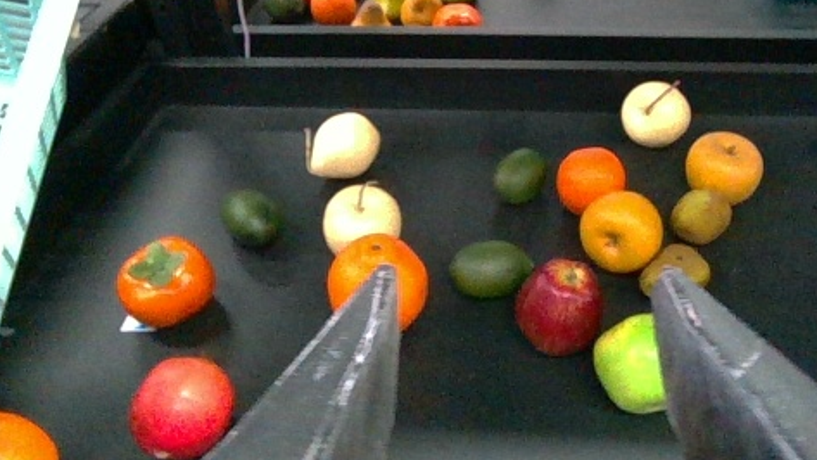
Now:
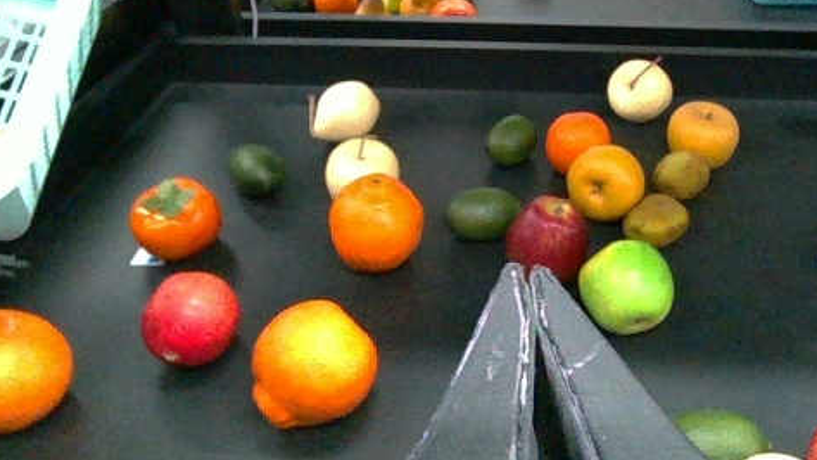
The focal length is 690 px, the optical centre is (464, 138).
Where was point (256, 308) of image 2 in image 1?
[253, 384]
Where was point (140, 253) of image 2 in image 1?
[130, 320]
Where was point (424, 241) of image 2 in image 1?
[428, 304]
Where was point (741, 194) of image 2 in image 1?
[765, 235]
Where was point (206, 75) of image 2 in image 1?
[198, 98]
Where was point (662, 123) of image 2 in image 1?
[680, 153]
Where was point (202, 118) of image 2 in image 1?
[194, 149]
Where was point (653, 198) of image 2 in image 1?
[672, 250]
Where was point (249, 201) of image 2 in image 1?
[245, 251]
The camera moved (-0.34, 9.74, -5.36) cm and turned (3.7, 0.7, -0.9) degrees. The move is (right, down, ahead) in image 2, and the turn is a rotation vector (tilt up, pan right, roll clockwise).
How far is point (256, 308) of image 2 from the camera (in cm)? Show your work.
In image 1: (253, 384)
Lens distortion: small
With the camera's turn undone = (253, 384) rotated by (-3.7, -0.7, 0.9) degrees = (234, 433)
Parallax in y = 433 - 308 = 125 px
Pixels from centre = 433 - 138 = 295 px
Depth = (focal length × move down - pixels from centre × move ahead) / parallax = (690 × 9.74 - 295 × (-5.36)) / 125 = (6720.6 - (-1581.2)) / 125 = 8301.8 / 125 = 66.4 cm
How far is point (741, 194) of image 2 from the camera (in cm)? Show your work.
In image 1: (765, 235)
Lens distortion: small
With the camera's turn undone = (765, 235) rotated by (-3.7, -0.7, 0.9) degrees = (756, 285)
Parallax in y = 285 - 194 = 91 px
Pixels from centre = 285 - 138 = 147 px
Depth = (focal length × move down - pixels from centre × move ahead) / parallax = (690 × 9.74 - 147 × (-5.36)) / 91 = (6720.6 - (-787.92)) / 91 = 7508.52 / 91 = 82.5 cm
